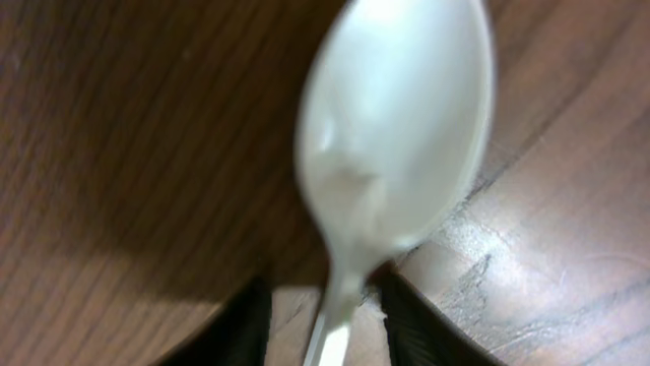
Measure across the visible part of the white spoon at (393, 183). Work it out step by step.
Real size ≈ 4.4 cm
Edge pixels: (299, 183), (470, 183)
Size in pixels = 470 - 299 = 171 px
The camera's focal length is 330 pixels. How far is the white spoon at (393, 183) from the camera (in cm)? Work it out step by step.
Depth = focal length × real size / size in pixels = 330 × 4.4 / 171 = 8.5 cm
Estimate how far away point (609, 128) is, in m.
0.080
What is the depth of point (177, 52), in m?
0.077
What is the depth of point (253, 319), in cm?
7.2
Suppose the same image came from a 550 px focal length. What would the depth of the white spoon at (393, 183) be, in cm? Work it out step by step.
Depth = focal length × real size / size in pixels = 550 × 4.4 / 171 = 14.2 cm
